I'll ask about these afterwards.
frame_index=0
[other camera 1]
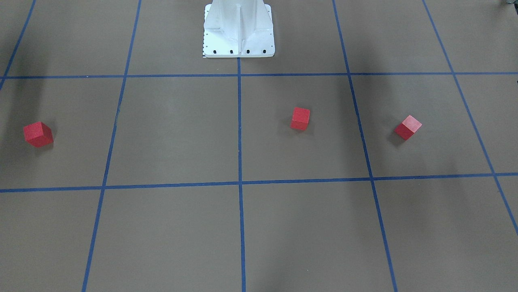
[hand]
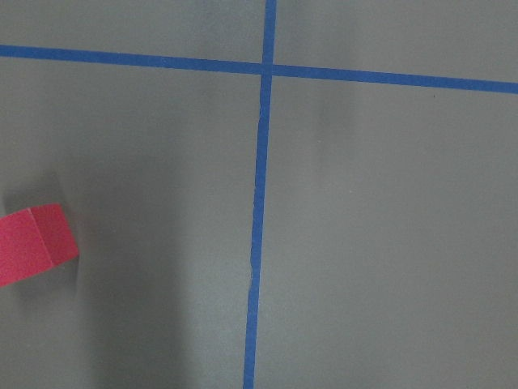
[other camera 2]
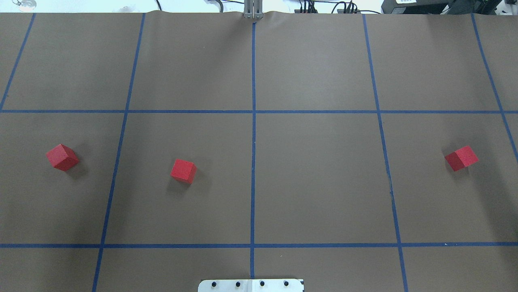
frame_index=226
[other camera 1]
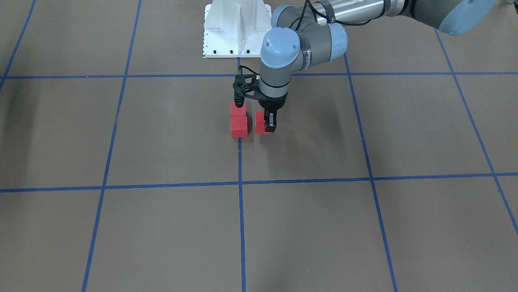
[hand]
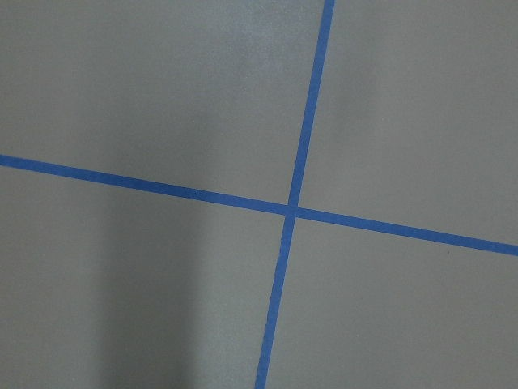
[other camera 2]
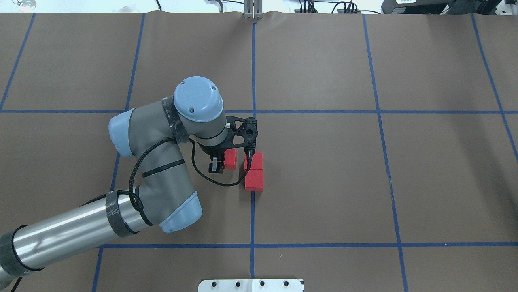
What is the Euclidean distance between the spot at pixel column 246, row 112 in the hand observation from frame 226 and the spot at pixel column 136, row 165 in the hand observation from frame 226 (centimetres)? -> ~11.6cm
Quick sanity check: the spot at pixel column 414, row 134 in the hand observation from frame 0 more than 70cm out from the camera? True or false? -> false
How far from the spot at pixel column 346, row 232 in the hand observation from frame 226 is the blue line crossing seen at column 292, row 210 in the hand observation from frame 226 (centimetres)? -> It's about 5.9cm.
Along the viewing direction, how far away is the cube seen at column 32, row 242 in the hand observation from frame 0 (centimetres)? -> Looks like 29.2cm.
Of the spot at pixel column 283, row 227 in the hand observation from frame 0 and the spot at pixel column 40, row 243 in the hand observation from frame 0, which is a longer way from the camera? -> My answer is the spot at pixel column 283, row 227 in the hand observation from frame 0.
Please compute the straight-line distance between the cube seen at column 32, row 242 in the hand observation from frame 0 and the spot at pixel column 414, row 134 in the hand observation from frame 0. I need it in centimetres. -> Estimated: 34.7cm.
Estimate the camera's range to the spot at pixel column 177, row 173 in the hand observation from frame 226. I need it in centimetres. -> Somewhere near 35.5cm.
